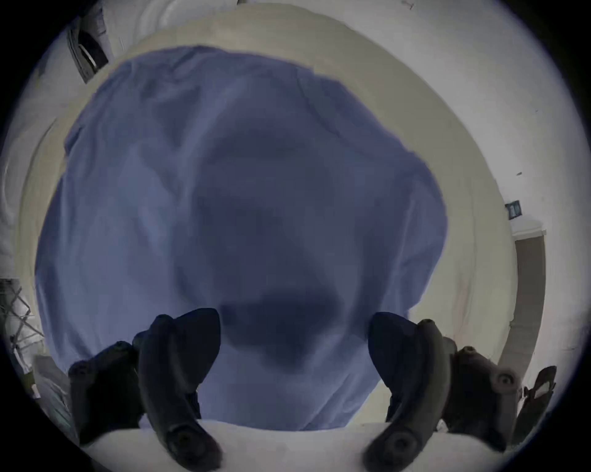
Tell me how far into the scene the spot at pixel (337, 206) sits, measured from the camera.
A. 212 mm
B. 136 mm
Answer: B
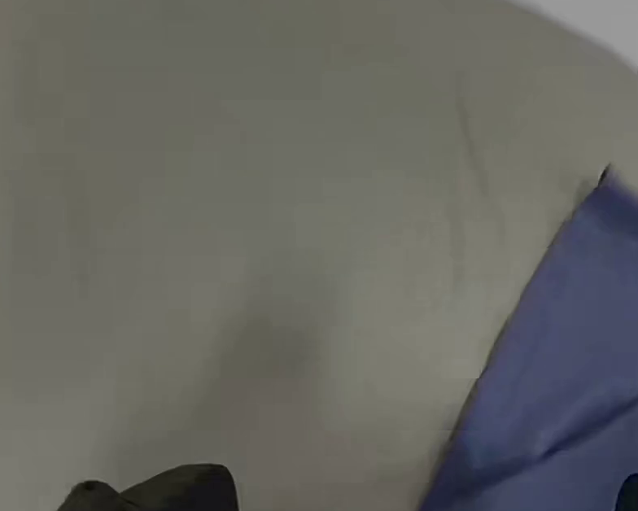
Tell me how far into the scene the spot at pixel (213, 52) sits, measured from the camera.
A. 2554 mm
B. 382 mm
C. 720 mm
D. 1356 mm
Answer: B
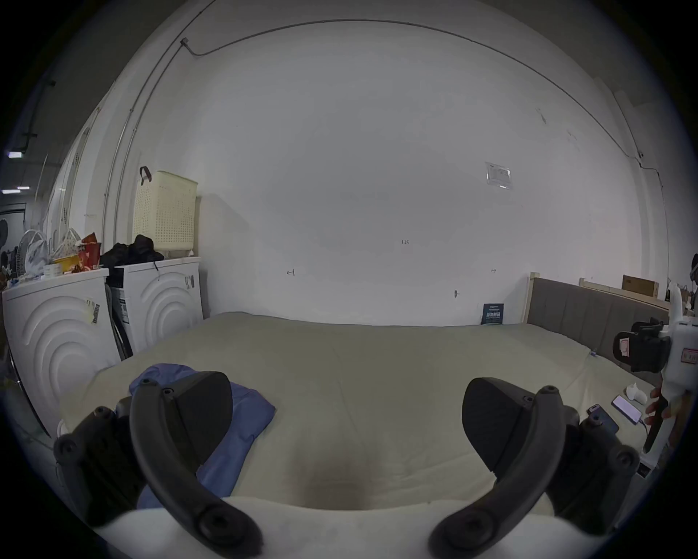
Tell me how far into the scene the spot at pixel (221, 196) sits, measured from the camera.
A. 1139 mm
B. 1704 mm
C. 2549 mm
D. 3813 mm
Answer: A
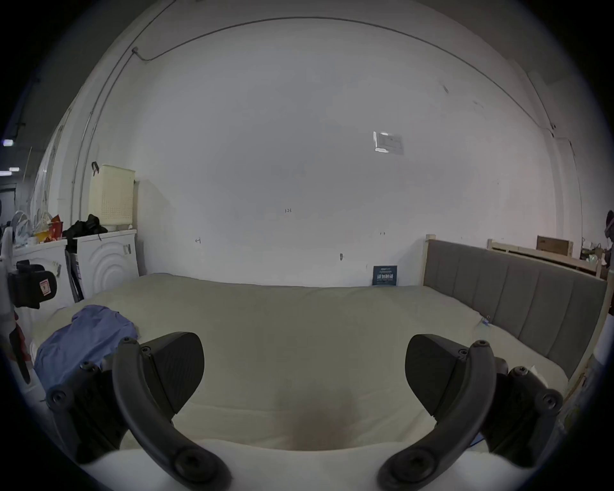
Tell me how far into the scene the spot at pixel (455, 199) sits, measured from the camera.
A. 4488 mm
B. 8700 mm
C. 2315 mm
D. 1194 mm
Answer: D
